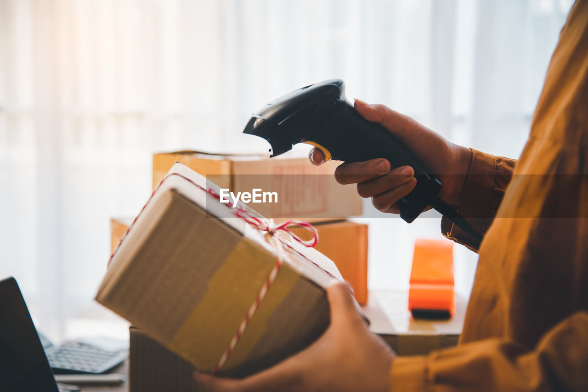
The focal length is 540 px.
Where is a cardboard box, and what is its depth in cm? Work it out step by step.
Pixel: (329, 244)
Edges: (110, 225), (366, 255)
Span in pixels = √((366 - 110)² + (255 - 225)²) = 258 px
True span ≈ 30.0 cm
Depth = focal length · true span / span in pixels = 540 · 30.0 / 258 = 62.8 cm
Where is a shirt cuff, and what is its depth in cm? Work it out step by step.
Pixel: (480, 197)
Edges: (460, 243), (497, 157)
Span in pixels = √((497 - 460)² + (243 - 157)²) = 94 px
True span ≈ 8.3 cm
Depth = focal length · true span / span in pixels = 540 · 8.3 / 94 = 47.7 cm
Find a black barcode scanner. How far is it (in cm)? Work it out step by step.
Pixel: (345, 140)
Edges: (274, 100), (481, 236)
Span in pixels = √((481 - 274)² + (236 - 100)²) = 248 px
True span ≈ 20.0 cm
Depth = focal length · true span / span in pixels = 540 · 20.0 / 248 = 43.5 cm
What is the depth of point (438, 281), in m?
0.596
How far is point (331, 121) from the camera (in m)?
0.433
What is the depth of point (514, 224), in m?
0.309
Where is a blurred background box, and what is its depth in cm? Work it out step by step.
Pixel: (271, 177)
Edges: (153, 155), (361, 203)
Span in pixels = √((361 - 153)² + (203 - 155)²) = 213 px
True span ≈ 23.4 cm
Depth = focal length · true span / span in pixels = 540 · 23.4 / 213 = 59.3 cm
